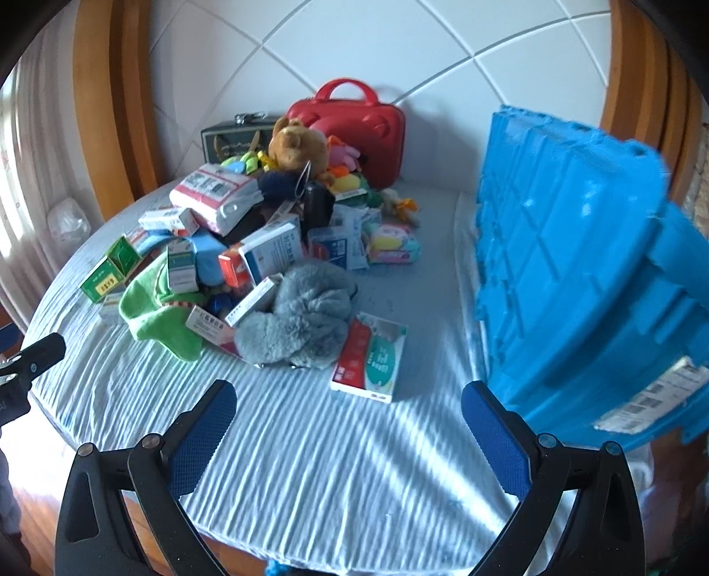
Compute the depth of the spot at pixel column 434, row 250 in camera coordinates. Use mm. About 473mm from the camera.
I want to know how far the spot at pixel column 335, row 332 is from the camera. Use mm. 288mm from the camera.
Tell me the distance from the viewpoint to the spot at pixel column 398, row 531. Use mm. 179mm, roughly.
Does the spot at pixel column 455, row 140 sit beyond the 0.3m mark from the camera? Yes.
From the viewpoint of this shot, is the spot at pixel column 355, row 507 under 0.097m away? No.
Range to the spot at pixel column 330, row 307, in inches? About 11.3in.
